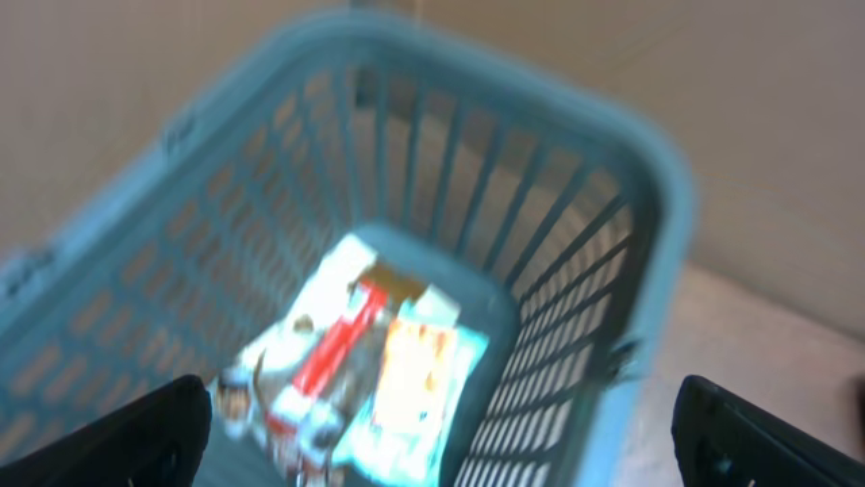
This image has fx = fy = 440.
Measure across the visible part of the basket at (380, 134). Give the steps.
Real span ≈ 33.6 cm
Edge pixels: (61, 230), (681, 261)
Span in the image = √((681 − 61)² + (261 − 230)²) = 621 px
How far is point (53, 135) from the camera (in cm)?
30.8
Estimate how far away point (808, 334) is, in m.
0.540
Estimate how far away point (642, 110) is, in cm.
45.1
